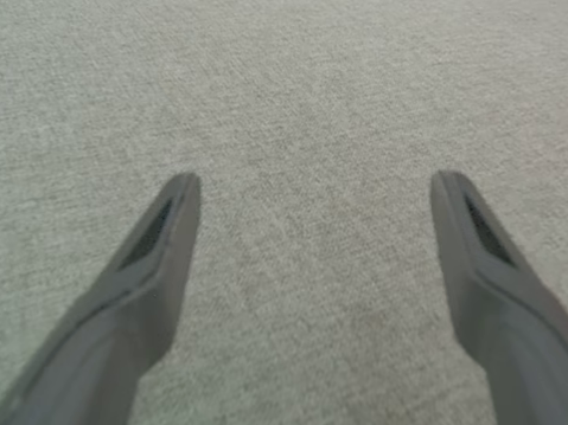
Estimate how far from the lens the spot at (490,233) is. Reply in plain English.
Looking through the camera, the spot at (490,233) is about 3.6 inches away.

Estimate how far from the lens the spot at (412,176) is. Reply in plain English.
Looking through the camera, the spot at (412,176) is about 6.6 inches away.

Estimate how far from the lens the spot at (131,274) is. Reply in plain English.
Looking through the camera, the spot at (131,274) is about 3.3 inches away.

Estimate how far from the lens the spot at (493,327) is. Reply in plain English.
Looking through the camera, the spot at (493,327) is about 3.2 inches away.

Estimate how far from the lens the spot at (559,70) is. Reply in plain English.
Looking through the camera, the spot at (559,70) is about 9.5 inches away.

